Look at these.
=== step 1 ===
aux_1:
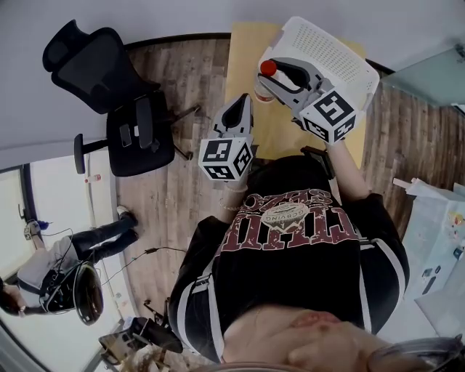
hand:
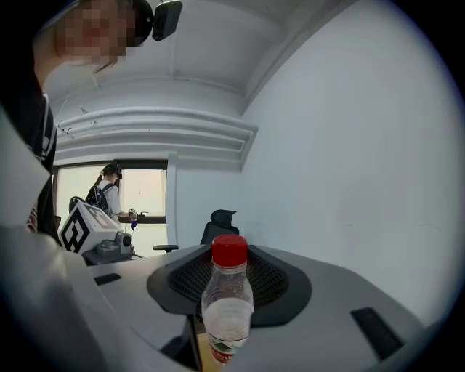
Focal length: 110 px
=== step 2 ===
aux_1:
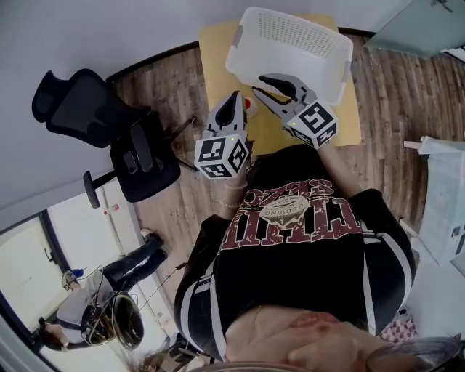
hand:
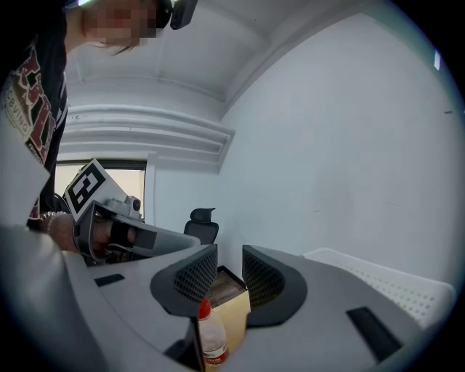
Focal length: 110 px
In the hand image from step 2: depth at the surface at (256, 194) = 1058 millimetres
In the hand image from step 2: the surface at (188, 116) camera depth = 1060 millimetres
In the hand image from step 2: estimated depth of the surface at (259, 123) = 1019 millimetres
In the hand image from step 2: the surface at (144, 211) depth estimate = 1172 millimetres
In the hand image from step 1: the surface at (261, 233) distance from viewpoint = 1160 millimetres
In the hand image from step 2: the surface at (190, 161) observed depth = 1549 millimetres
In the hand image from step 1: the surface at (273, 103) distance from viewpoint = 951 millimetres
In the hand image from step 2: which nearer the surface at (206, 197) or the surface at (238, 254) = the surface at (238, 254)
